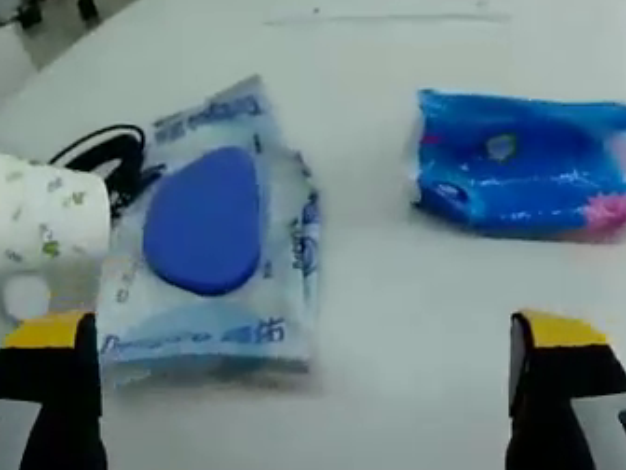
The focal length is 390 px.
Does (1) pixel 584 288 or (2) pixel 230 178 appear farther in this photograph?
(2) pixel 230 178

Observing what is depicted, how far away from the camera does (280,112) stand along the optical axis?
0.953 feet

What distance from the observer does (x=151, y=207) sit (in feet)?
0.77

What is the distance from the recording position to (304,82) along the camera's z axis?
0.31 metres

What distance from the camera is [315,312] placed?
7.09 inches

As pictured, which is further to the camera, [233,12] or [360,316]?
[233,12]

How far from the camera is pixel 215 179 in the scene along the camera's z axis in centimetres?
23.9

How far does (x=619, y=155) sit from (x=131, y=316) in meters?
0.27

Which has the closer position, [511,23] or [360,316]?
[360,316]

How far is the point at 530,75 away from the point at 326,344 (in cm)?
24.9

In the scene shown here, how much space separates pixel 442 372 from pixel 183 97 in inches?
12.44

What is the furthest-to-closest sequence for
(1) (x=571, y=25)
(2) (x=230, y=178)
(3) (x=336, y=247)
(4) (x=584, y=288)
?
(1) (x=571, y=25) → (2) (x=230, y=178) → (3) (x=336, y=247) → (4) (x=584, y=288)

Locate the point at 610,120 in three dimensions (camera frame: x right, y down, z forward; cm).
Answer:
(16.0, -5.0, 16.0)

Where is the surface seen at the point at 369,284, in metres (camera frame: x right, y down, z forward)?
(0.027, 0.024, 0.185)

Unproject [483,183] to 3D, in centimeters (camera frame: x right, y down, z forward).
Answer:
(8.8, -2.3, 18.9)

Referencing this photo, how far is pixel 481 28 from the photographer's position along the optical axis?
318 mm

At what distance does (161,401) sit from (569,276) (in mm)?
196

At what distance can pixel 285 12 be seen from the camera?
437 mm

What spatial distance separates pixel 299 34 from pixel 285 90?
11.8 centimetres

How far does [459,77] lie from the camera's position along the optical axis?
0.28 meters

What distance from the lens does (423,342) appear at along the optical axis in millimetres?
161

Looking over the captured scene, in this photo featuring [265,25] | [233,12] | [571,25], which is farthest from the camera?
[233,12]
